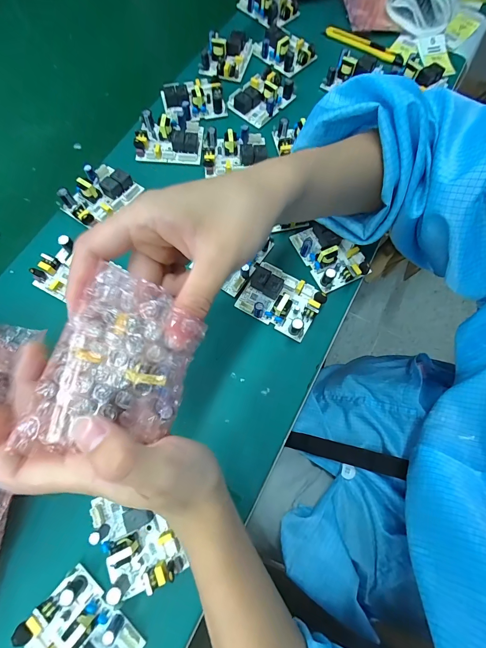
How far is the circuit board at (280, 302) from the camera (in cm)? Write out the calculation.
Edge pixels: (247, 281), (314, 319)
Actual span ≈ 8.1 cm
Apparent span = √((314 − 247)² + (319 − 281)²) = 77 px
Focal length ≈ 310 px
Depth = focal length × actual span / apparent span = 310 × 8.1 / 77 = 32.6 cm
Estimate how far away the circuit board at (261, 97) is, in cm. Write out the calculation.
Edge pixels: (240, 117), (286, 77)
Actual span ≈ 8.2 cm
Apparent span = √((286 − 240)² + (117 − 77)²) = 61 px
Depth = focal length × actual span / apparent span = 310 × 8.2 / 61 = 41.7 cm
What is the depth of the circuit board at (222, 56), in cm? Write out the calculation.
Edge pixels: (200, 56), (251, 56)
Actual span ≈ 7.2 cm
Apparent span = 251 − 200 = 51 px
Depth = focal length × actual span / apparent span = 310 × 7.2 / 51 = 43.8 cm
